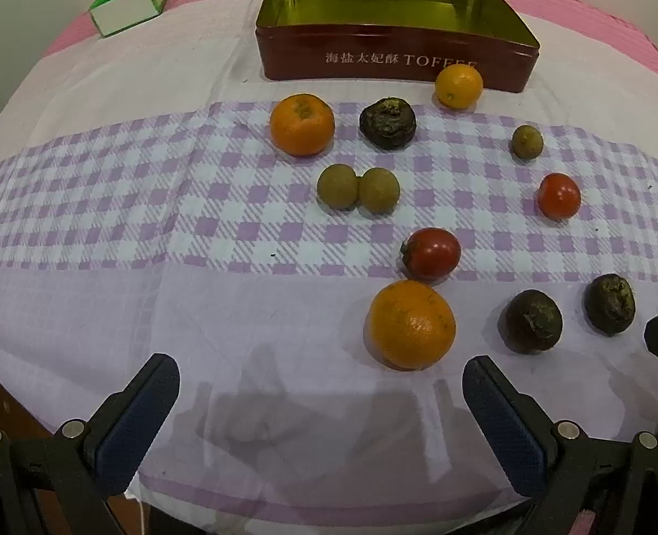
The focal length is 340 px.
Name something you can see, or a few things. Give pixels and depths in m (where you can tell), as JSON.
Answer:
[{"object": "empty tin", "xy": [395, 25]}, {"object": "desk", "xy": [73, 326], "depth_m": 0.174}]

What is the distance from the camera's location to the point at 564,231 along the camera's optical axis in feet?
0.616

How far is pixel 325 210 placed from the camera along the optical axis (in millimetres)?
197

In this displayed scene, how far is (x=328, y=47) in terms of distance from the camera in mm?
210

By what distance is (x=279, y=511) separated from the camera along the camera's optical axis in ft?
0.439

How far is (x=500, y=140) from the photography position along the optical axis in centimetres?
21.5

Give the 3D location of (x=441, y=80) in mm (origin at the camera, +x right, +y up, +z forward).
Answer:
(83, 136, 209)

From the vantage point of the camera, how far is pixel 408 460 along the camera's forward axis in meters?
0.142

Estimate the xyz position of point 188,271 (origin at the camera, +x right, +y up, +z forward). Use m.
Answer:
(-0.079, -0.002, 0.178)

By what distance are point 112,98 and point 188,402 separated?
29.6cm

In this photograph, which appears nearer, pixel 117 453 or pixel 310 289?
pixel 117 453

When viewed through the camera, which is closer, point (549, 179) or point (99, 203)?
point (549, 179)

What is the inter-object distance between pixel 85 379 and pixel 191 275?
102 mm

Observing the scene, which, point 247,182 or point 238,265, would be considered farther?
point 247,182

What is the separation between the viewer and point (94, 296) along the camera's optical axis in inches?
7.14

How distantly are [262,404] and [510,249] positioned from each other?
0.166 metres

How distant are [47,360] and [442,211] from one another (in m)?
0.281

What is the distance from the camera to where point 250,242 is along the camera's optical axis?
18.8cm
